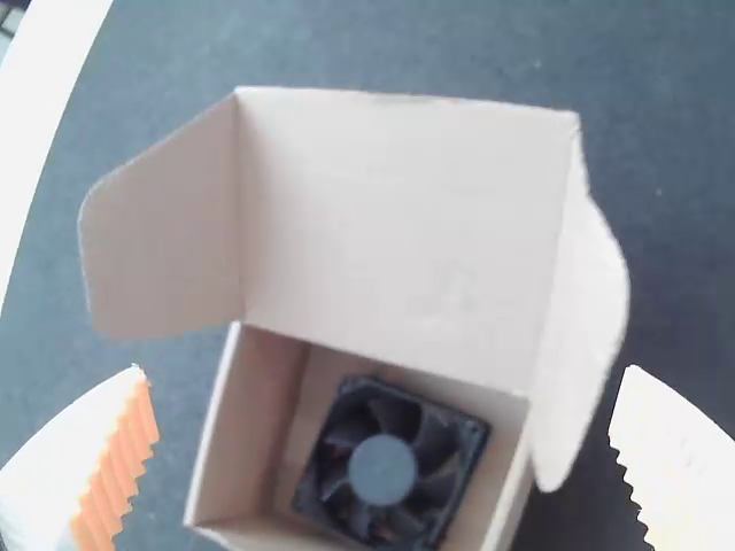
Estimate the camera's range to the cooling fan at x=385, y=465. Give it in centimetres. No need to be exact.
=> 34 centimetres
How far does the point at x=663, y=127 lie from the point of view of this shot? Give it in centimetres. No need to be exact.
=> 37 centimetres
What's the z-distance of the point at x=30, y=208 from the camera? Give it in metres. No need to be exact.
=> 0.58 metres
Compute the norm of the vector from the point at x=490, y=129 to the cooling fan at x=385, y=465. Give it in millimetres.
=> 190 millimetres
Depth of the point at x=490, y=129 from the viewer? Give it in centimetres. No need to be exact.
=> 25 centimetres
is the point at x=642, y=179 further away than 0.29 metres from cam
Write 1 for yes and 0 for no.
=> 1
